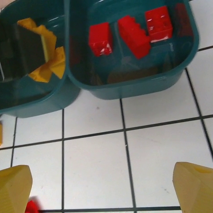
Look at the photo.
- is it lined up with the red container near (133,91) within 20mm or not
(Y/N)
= N
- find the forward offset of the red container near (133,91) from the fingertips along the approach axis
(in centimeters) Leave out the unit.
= 14.7
